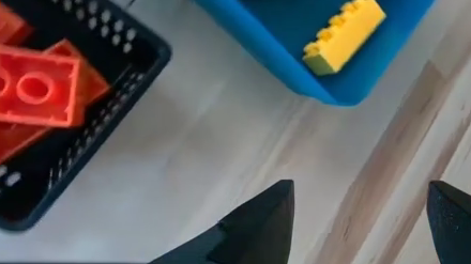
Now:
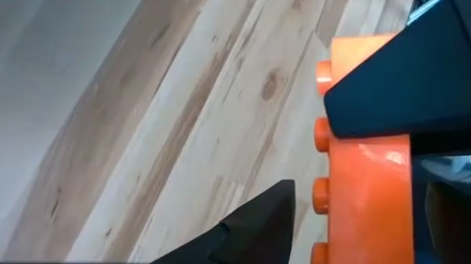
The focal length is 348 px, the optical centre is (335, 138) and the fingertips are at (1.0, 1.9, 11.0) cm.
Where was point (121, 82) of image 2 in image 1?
[396, 140]
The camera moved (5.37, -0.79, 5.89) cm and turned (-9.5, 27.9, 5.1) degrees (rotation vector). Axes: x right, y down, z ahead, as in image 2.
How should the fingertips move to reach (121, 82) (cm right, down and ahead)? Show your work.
Match in image 1: (396, 140)
Lens distortion: small
Corrected for the turn = (396, 140) rotated by (9.5, -27.9, -5.1) degrees = (219, 82)
Disparity in x = 219 − 121 = 98 px
Pixels from centre = 219 − 335 = -116 px
Depth = (focal length × move right − pixels from centre × move ahead) / disparity = (348 × 5.37 − (-116) × 5.89) / 98 = (1868.76 − (-683.24)) / 98 = 2552 / 98 = 26.0 cm
Right of the camera ≈ -16.2 cm
Down from the camera ≈ -4.2 cm
From the fingertips = (right, down, depth) − fingertips = (-16.2, -4.2, 26.0) − (1.0, 1.9, 11.0) = (-17.2, -6.1, 15.0) cm
Between the fingers? no
